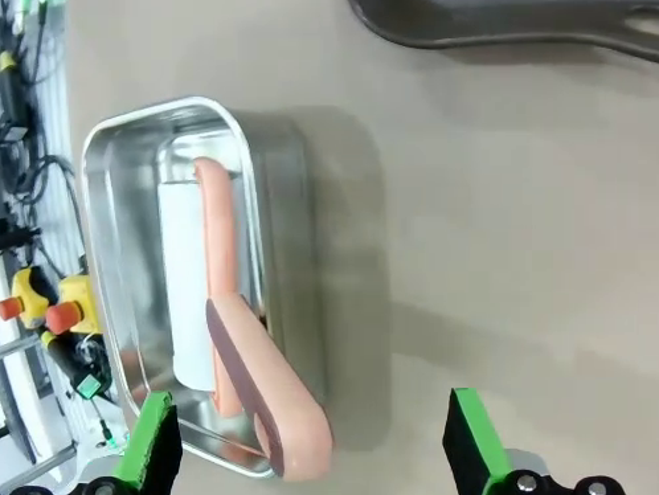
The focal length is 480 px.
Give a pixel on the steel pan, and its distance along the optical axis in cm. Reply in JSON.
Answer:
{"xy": [293, 283], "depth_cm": 21.7}

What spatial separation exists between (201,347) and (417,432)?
12.0 cm

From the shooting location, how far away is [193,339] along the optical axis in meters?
0.238

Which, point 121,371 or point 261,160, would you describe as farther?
point 121,371

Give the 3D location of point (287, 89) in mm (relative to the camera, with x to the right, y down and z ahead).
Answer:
(-20, -79, 230)

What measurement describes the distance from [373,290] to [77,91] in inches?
11.06

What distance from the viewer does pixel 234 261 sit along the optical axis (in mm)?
209

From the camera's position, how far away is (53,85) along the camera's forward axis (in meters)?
0.605

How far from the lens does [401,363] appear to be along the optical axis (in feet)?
0.748

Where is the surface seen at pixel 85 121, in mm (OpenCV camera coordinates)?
(-188, -100, 331)

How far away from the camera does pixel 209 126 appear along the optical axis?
25.3 cm

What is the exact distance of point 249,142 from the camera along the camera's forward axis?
0.182 meters

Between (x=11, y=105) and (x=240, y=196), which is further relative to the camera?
(x=11, y=105)

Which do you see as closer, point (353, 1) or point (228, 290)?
point (353, 1)

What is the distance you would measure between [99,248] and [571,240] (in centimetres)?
24.1

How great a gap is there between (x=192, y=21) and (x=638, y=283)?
265mm

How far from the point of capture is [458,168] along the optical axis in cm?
19.4

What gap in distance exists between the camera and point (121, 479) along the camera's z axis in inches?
3.66
